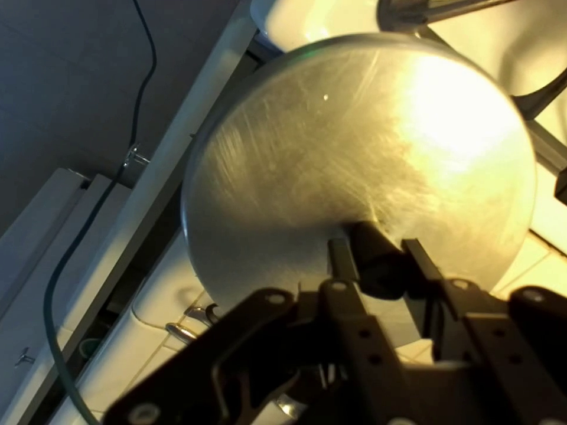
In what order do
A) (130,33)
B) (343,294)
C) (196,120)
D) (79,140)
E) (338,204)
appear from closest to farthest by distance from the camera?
(343,294) < (338,204) < (196,120) < (130,33) < (79,140)

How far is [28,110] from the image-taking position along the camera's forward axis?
1.24 metres

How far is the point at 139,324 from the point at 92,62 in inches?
39.50

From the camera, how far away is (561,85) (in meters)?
0.26

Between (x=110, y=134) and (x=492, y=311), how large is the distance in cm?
132.0

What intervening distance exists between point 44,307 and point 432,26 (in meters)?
0.49

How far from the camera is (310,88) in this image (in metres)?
0.15

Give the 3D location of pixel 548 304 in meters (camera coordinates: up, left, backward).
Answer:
(-0.025, -0.071, -0.113)

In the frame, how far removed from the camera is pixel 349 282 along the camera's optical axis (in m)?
0.13

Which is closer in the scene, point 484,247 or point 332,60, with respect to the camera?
point 332,60

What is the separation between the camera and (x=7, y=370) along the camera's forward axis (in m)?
0.74

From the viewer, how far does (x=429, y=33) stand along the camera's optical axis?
266 mm

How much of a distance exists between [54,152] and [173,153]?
44.39 inches

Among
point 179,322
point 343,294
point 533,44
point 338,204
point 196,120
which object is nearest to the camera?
point 343,294

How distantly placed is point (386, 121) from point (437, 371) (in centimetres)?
9.6

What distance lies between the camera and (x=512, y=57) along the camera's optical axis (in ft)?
0.96

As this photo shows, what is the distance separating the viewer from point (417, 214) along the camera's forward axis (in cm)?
17.8

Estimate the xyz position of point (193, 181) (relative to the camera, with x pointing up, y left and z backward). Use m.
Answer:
(0.012, 0.035, -0.170)

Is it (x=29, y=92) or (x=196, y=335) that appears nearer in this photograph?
(x=196, y=335)

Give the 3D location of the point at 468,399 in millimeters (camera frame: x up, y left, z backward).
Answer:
(-37, -37, -85)

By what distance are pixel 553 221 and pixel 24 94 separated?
1318mm

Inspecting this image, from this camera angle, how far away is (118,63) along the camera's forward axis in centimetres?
117.5

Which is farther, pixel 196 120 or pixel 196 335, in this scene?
pixel 196 335
